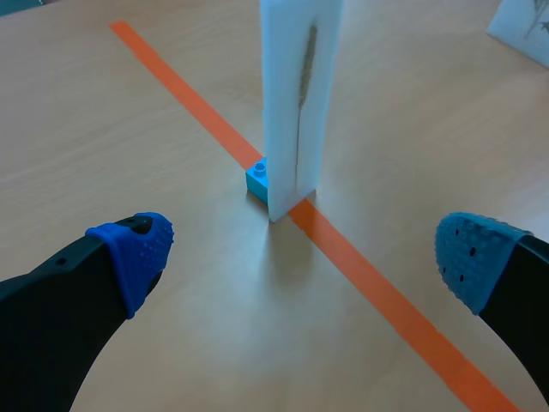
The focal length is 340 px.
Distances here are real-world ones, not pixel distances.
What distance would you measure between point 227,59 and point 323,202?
0.20m

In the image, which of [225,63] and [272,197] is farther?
[225,63]

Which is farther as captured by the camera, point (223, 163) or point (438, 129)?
point (438, 129)

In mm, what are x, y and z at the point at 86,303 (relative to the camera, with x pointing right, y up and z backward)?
(-44, -21, -77)

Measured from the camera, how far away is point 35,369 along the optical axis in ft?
0.21

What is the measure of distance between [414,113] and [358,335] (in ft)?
0.70

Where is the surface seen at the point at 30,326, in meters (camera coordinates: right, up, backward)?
(-0.047, -0.021, -0.063)

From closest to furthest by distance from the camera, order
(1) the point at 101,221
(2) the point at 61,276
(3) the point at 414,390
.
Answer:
1. (2) the point at 61,276
2. (3) the point at 414,390
3. (1) the point at 101,221

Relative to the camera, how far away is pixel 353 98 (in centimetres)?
32.0

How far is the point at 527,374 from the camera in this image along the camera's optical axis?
184 mm

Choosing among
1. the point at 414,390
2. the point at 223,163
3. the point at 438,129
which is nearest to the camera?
the point at 414,390

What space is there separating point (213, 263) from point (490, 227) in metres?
0.17

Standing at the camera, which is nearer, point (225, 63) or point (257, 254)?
point (257, 254)

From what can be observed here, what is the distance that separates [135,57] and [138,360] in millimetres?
305

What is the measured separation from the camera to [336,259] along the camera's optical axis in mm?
222

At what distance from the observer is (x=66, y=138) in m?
0.28

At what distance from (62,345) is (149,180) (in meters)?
0.20

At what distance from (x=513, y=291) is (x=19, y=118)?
1.224 ft

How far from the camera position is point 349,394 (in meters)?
0.18

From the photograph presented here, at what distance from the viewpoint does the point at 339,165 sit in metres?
0.27

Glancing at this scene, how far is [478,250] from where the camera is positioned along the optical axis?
0.09 meters

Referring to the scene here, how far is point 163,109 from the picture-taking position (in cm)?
30.6

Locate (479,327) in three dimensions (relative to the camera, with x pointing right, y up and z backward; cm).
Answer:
(12.0, -6.8, -19.8)
